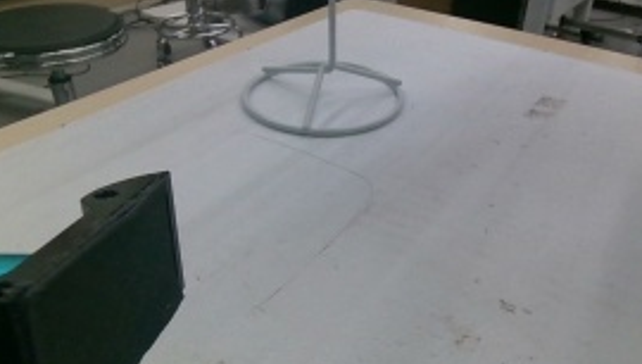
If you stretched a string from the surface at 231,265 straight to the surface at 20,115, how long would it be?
180.0cm.
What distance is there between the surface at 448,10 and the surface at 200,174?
210.7cm.
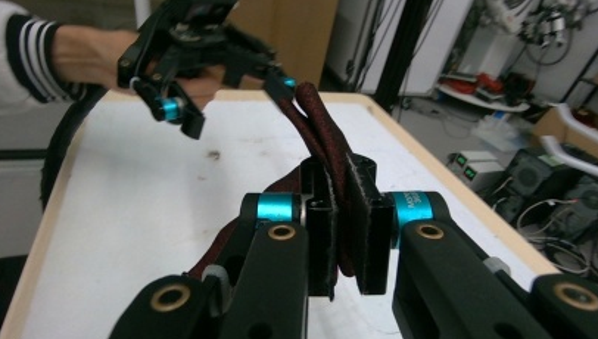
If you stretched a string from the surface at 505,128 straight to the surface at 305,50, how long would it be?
175.3cm.
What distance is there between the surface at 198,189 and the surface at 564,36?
320.4cm.
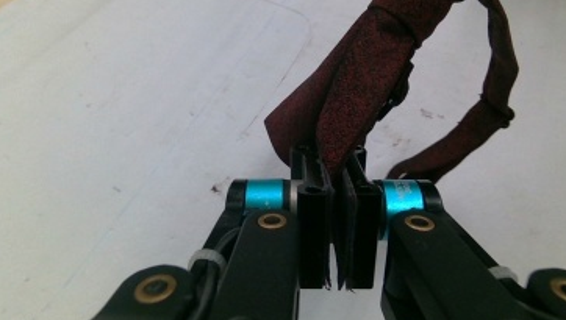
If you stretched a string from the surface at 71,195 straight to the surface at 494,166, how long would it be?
25.5cm.
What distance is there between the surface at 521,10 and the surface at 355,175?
29.9cm.
